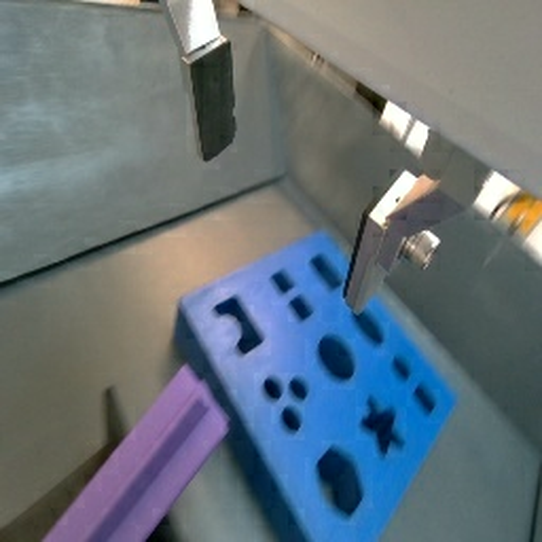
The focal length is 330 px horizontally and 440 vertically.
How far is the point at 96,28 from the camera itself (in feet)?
1.273

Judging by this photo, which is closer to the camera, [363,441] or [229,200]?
[363,441]

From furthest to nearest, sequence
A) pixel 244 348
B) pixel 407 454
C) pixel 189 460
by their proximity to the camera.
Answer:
pixel 244 348, pixel 407 454, pixel 189 460

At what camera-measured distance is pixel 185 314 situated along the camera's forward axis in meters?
0.320

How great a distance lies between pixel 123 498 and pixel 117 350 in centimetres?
16.1

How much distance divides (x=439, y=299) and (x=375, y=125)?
21.8 cm

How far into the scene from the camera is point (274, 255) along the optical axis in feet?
1.327

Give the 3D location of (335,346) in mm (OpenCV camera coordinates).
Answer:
(79, 63, 370)

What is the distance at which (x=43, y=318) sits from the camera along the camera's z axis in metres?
0.321

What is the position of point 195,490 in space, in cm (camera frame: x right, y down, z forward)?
(-6.0, 14.3, 28.5)

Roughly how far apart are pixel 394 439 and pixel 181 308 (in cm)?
22.9

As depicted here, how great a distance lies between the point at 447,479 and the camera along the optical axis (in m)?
0.373

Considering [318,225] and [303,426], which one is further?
[318,225]

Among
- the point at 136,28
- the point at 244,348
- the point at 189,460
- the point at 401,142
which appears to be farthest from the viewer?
the point at 401,142

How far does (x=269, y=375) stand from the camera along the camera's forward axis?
0.310 meters

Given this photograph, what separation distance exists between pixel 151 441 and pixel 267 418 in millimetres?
113

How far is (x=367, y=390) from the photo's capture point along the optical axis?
0.339m

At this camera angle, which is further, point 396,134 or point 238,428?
point 396,134

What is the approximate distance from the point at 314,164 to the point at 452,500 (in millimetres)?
411

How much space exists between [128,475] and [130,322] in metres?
0.178

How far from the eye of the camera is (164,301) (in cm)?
37.8

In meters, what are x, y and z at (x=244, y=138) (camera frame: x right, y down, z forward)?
(-0.034, -0.163, 0.541)

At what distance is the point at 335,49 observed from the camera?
79mm
